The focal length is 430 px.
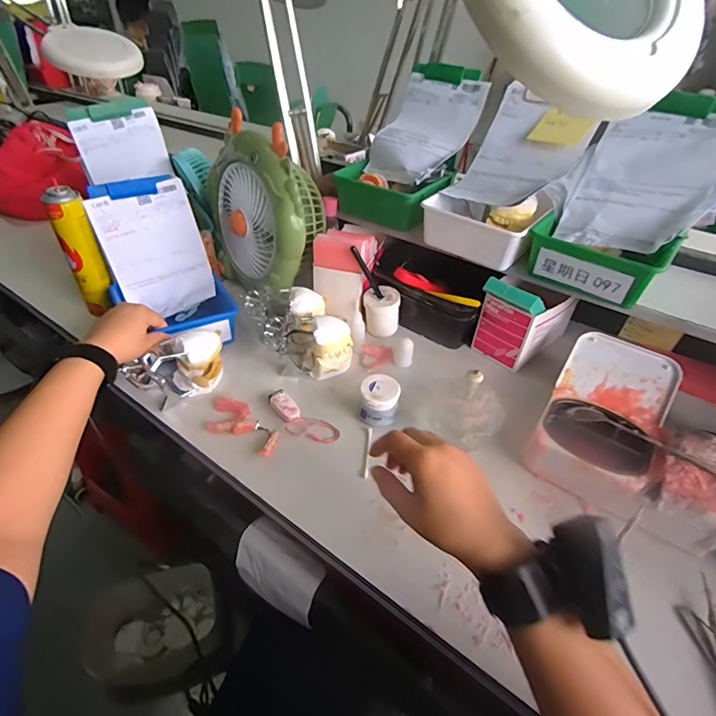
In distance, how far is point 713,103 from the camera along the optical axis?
53.6 cm

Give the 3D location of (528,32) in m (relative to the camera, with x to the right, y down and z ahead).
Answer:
(0.118, -0.225, 0.301)

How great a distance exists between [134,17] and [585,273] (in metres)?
2.13

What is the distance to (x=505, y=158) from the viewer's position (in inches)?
25.30

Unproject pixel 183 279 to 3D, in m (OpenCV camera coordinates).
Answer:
(-0.293, -0.132, 0.705)

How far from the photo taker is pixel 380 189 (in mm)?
681

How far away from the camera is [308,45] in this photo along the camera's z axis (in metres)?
1.98

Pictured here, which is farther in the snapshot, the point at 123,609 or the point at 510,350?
the point at 123,609

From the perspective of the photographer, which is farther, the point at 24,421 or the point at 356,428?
the point at 356,428

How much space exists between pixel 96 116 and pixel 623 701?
0.99m

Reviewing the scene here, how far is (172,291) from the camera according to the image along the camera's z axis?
70.1 cm

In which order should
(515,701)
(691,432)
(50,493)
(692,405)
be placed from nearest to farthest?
(515,701), (50,493), (691,432), (692,405)

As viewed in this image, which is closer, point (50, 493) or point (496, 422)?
point (50, 493)

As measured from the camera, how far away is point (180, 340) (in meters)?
0.56

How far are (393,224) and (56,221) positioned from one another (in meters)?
0.50

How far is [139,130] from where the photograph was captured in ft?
2.53

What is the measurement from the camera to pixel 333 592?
669 millimetres

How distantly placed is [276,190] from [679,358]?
0.66 meters

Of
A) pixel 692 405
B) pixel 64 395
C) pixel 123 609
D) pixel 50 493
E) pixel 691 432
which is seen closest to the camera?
pixel 50 493

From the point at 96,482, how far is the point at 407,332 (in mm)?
1023

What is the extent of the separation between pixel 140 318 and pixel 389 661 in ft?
1.86

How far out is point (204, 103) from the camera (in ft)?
4.58

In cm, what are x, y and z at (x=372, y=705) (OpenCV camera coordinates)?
(1.9, 46.5, 58.5)
